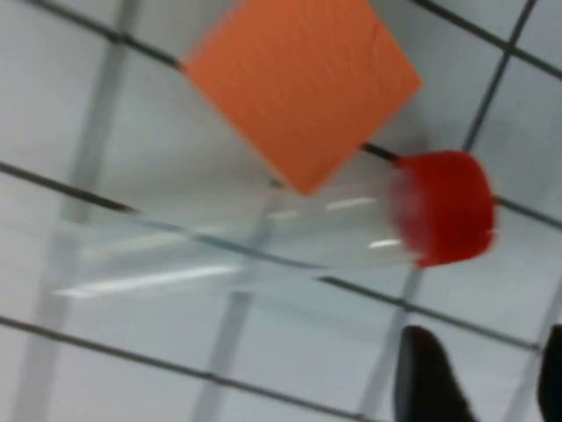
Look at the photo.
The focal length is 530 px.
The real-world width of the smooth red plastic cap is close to 1.1 in.
